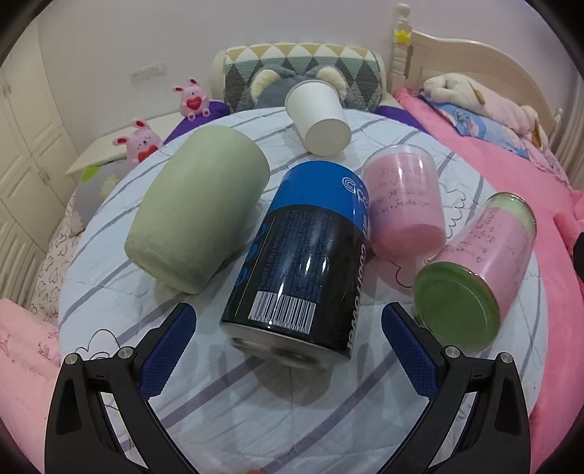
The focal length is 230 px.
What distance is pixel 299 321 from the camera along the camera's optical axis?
0.249ft

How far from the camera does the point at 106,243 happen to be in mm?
169

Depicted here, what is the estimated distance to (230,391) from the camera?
10.4cm

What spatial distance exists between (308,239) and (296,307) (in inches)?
1.25

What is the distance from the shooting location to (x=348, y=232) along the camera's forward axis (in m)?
0.105

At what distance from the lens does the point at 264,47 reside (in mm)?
688

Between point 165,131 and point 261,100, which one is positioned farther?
point 165,131

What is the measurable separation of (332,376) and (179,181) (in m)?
0.143

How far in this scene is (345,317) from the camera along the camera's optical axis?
0.085 m

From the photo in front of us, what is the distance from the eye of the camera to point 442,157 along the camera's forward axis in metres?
0.241

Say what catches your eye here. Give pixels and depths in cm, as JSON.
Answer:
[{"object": "white paper cup", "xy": [319, 117], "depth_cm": 20.1}, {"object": "sage green cup", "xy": [199, 212], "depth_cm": 11.7}, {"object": "round striped table", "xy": [226, 412], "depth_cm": 9.6}, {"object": "pink plastic cup", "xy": [405, 204], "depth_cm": 12.3}, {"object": "pink-green jar", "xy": [478, 270], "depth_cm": 7.7}, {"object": "blue-black can", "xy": [303, 263], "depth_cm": 9.1}]

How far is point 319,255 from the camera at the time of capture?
3.68 inches

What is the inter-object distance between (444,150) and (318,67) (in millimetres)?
648

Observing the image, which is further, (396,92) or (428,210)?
(396,92)

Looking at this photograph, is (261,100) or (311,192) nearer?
(311,192)

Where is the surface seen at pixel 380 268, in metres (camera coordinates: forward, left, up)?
(0.151, -0.067, -0.020)

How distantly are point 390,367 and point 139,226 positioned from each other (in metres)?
0.166

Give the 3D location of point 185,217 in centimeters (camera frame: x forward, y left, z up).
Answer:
(11.2, 5.4, 1.2)
